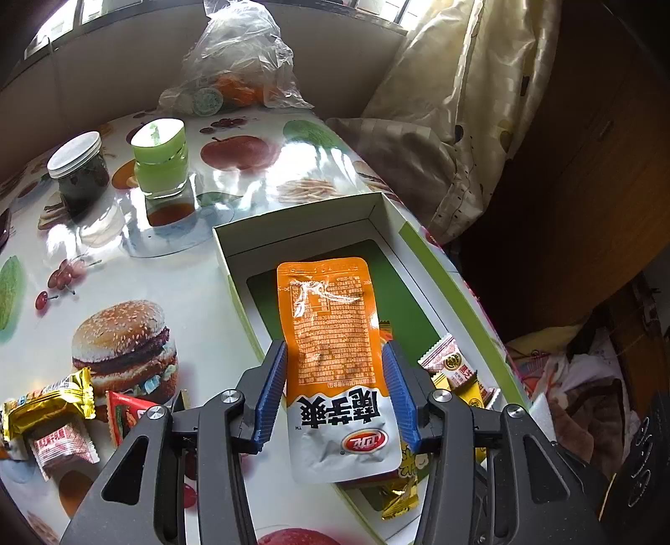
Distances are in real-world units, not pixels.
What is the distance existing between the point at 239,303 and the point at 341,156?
0.25 m

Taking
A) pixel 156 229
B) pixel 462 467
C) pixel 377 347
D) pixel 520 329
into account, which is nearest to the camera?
pixel 462 467

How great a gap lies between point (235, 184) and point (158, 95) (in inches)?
12.84

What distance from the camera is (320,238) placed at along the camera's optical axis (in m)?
0.21

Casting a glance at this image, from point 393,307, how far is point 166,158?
0.23 m

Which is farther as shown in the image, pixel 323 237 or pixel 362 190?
pixel 362 190

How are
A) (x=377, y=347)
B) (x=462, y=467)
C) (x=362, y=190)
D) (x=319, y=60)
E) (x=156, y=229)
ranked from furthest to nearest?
1. (x=319, y=60)
2. (x=362, y=190)
3. (x=156, y=229)
4. (x=377, y=347)
5. (x=462, y=467)

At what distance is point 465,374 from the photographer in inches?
6.41

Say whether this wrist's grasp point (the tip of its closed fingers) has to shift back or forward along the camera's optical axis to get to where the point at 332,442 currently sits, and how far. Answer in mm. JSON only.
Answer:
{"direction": "back", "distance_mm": 27}

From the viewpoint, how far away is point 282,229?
18.9 centimetres

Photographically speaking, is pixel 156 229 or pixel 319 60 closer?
pixel 156 229

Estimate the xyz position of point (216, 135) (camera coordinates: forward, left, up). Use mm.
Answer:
(272, 153, 191)

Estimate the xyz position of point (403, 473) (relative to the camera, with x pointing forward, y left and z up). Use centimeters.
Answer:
(11.5, -4.1, -11.1)

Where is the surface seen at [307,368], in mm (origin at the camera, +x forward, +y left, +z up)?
(119, 12, -42)

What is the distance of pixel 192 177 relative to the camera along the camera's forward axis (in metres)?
0.22

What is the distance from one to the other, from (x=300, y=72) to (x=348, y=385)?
579 millimetres

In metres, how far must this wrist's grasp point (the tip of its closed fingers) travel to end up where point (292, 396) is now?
0.03

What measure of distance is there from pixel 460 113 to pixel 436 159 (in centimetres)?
12.4

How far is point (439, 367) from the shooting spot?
0.545 ft

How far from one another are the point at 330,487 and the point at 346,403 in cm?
7.0

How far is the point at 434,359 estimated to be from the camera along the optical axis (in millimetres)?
172

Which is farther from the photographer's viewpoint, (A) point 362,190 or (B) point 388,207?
(A) point 362,190

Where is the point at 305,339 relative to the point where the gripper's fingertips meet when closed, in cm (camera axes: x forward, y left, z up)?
(-0.4, 1.4, 0.6)

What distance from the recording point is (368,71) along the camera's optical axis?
46.5 cm

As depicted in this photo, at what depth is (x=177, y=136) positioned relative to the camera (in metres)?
0.16

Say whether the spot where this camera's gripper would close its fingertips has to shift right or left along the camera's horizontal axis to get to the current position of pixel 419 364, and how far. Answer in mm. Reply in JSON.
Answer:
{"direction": "right", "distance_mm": 63}

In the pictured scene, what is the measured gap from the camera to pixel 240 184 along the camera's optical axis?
23.2 centimetres
